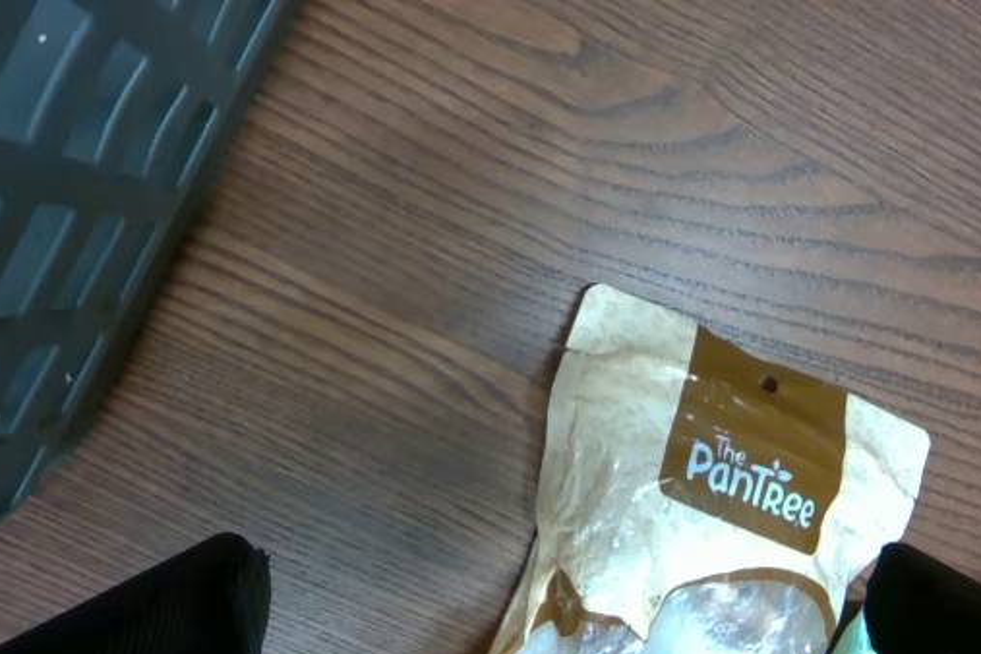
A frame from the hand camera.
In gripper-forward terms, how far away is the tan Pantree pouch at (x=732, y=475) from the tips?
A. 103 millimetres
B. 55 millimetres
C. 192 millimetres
A.
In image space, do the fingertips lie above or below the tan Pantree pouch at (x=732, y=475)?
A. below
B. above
A.
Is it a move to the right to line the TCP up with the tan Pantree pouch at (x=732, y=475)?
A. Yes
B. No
A.
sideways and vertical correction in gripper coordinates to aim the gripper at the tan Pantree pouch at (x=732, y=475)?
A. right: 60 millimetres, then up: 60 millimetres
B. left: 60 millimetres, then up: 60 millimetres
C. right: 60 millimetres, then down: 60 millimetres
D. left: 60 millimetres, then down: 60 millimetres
C.
